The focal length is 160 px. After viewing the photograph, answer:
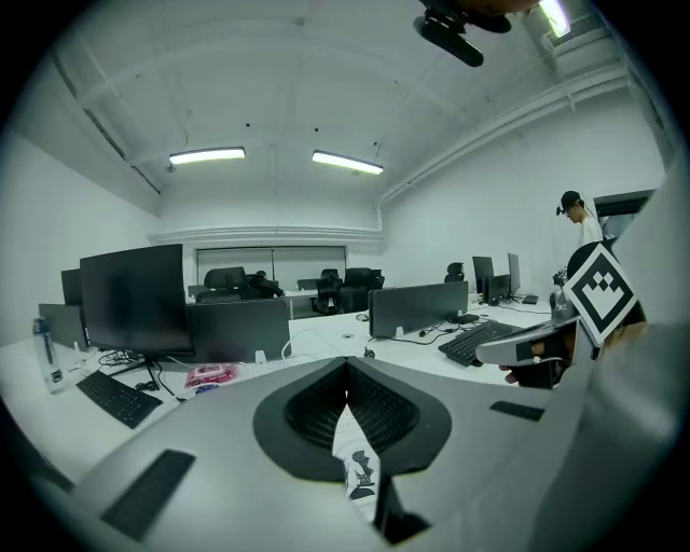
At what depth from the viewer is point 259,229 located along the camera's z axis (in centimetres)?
283.0

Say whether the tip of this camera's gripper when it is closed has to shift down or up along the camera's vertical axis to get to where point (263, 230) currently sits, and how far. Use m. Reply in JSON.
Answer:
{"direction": "up", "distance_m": 0.980}

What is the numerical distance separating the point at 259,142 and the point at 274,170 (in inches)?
29.55

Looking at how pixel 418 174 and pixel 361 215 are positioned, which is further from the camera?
pixel 361 215

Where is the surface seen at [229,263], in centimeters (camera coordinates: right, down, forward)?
(-261.1, -32.7, 322.4)

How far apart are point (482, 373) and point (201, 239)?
159.71 inches

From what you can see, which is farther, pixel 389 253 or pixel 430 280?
pixel 389 253

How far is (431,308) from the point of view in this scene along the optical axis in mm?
870

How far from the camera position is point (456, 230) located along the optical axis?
7.541 ft

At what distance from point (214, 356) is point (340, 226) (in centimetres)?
322.0

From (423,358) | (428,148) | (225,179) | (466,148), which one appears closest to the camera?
(423,358)

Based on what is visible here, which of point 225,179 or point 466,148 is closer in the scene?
point 466,148

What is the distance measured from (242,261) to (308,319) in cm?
302.7

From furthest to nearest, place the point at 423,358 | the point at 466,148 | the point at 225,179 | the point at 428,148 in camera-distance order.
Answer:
the point at 225,179 > the point at 428,148 > the point at 466,148 > the point at 423,358

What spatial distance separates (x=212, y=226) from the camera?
8.049ft

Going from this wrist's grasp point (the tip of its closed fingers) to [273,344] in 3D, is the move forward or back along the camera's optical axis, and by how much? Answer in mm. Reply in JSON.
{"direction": "forward", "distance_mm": 475}

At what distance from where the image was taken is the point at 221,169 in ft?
8.07

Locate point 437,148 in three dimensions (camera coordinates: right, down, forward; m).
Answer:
(1.716, -2.418, 2.307)

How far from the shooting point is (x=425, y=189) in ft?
9.19

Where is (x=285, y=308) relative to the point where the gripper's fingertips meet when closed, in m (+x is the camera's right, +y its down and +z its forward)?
(-0.238, 0.066, 0.493)

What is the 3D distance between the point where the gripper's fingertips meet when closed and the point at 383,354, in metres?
0.60

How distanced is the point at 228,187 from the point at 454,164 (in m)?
4.40

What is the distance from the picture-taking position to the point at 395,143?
2.40 meters

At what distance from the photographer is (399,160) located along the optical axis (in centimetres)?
280.7

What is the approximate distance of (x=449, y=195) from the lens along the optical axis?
234.1cm

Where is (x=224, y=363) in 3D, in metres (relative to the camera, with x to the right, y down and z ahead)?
(-0.460, 0.330, 0.499)

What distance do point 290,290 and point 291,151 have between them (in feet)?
9.64
